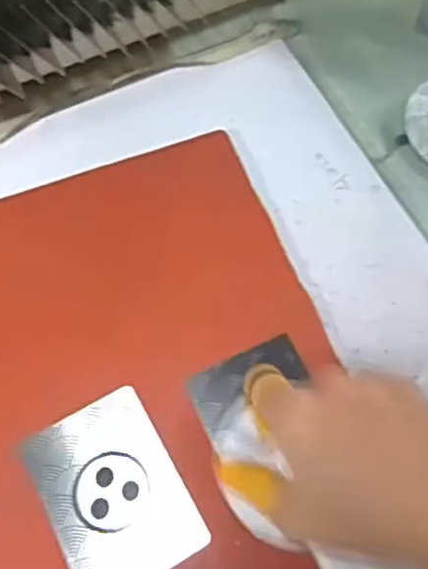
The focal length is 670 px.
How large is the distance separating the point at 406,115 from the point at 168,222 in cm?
17.7

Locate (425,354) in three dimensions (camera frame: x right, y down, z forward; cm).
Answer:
(11.9, 3.9, 37.4)

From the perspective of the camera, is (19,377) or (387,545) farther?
(19,377)

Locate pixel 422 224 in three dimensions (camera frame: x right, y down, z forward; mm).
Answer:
(130, -37, 411)

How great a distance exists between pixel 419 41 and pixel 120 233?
260mm

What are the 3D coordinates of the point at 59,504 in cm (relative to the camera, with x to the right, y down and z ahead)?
(-7.6, 10.8, 33.8)

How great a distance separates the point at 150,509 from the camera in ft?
1.104

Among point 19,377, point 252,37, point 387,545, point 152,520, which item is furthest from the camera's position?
point 252,37

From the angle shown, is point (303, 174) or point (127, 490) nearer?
point (127, 490)

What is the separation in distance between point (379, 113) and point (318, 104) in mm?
43

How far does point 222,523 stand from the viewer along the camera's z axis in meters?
0.332

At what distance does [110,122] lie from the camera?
43.8cm

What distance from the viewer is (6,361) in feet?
1.262

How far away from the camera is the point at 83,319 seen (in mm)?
402

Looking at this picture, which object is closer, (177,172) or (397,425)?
(397,425)

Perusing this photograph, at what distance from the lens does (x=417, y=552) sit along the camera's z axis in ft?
0.846

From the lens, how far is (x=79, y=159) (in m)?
0.428

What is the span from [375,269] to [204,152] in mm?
132

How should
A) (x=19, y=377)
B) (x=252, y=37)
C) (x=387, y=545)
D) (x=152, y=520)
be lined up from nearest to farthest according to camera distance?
(x=387, y=545) → (x=152, y=520) → (x=19, y=377) → (x=252, y=37)

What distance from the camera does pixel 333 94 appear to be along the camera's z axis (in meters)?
0.454

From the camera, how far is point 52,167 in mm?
427

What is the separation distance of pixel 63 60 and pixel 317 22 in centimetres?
18.8
